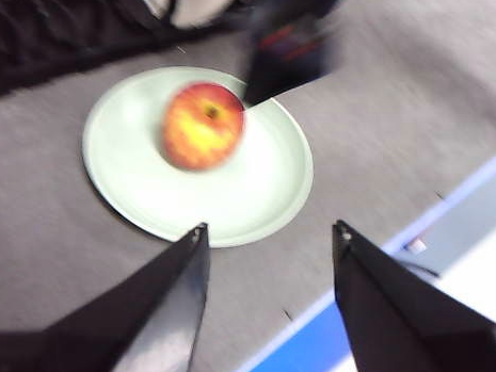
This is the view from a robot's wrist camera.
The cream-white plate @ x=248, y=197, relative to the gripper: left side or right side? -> Easy: left.
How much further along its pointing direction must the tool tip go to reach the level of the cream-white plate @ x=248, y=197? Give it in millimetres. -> 274 mm.
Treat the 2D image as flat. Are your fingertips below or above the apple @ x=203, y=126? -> The fingertips appear below the apple @ x=203, y=126 in the 2D image.
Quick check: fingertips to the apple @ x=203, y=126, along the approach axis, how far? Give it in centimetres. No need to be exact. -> 26 cm from the fingertips.
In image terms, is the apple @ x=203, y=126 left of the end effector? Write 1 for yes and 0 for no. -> 1
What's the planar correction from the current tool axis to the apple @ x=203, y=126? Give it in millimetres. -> In the end effector's frame, pointing the fingers straight at the apple @ x=203, y=126 calls for a shift of 56 mm to the left and 56 mm down.
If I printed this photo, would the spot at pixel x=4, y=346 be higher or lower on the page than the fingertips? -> The spot at pixel x=4, y=346 is lower in the photo.
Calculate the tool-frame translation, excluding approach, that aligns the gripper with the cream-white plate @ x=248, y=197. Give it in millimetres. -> The gripper should go 21 mm to the left and 129 mm down.
